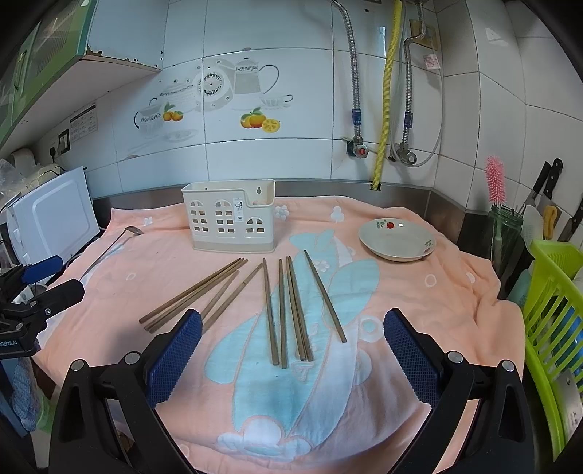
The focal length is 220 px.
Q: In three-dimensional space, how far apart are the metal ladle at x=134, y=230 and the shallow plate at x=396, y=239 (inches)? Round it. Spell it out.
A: twenty-seven inches
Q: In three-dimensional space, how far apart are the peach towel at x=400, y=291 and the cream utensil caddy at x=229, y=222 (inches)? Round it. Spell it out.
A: fourteen inches
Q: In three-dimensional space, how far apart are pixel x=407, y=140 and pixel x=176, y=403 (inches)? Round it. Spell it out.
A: twenty-seven inches
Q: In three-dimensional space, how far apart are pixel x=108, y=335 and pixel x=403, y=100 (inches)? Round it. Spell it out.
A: thirty-one inches
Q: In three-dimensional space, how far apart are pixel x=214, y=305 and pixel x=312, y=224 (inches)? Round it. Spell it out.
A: thirteen inches
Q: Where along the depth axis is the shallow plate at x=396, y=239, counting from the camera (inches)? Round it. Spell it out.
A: twenty inches
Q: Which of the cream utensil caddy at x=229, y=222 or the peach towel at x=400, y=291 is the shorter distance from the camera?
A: the peach towel
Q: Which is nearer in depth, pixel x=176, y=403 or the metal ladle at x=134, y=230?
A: pixel x=176, y=403
